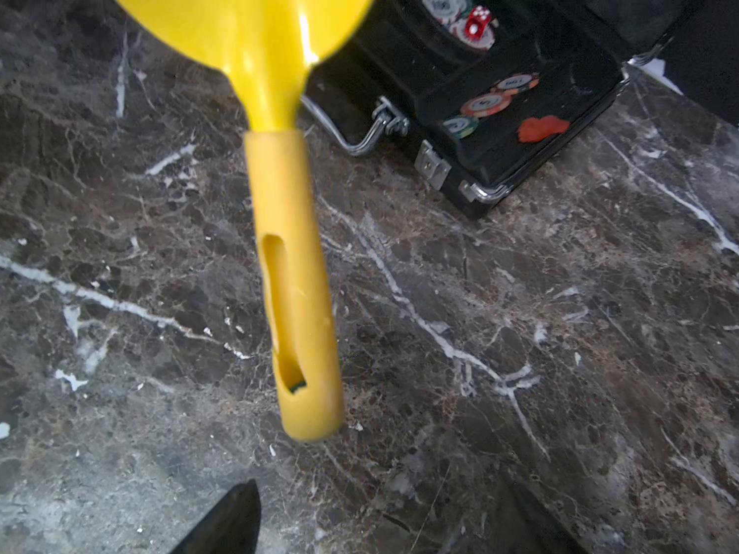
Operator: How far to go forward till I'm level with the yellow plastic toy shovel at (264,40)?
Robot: I'd say 39 millimetres.
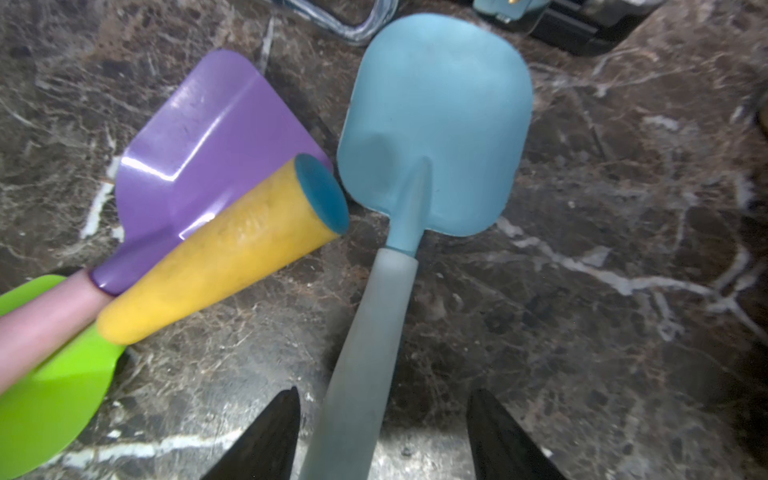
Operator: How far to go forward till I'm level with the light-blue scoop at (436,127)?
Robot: I'd say 66 millimetres.
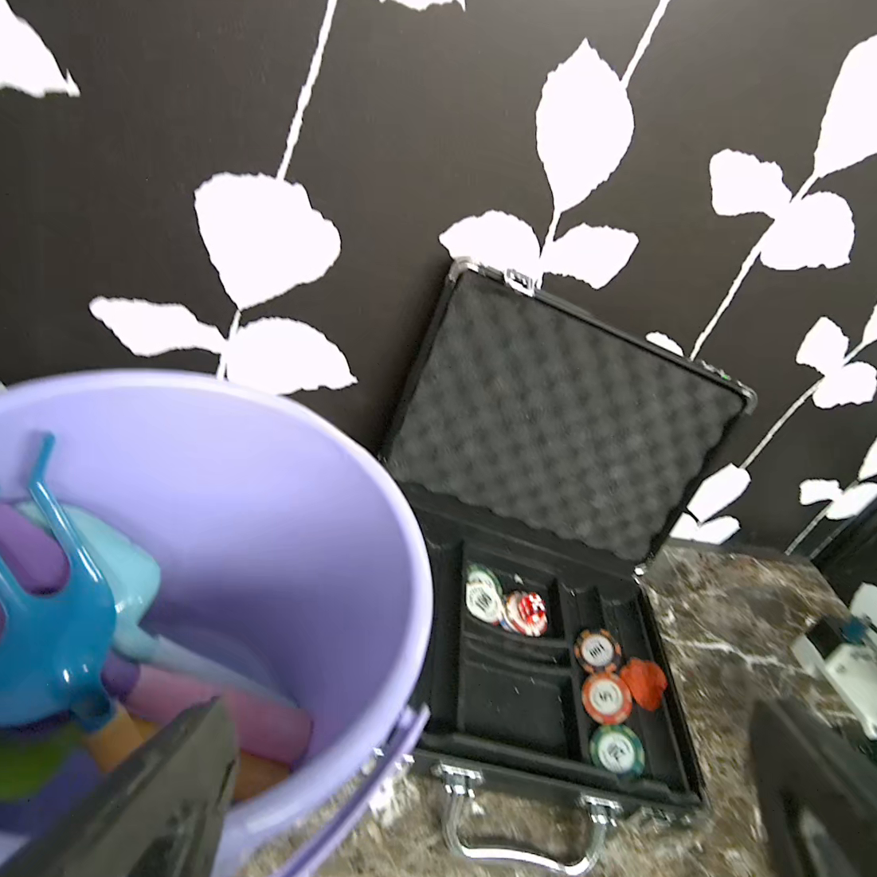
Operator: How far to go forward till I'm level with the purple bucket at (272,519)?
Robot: I'd say 193 millimetres.
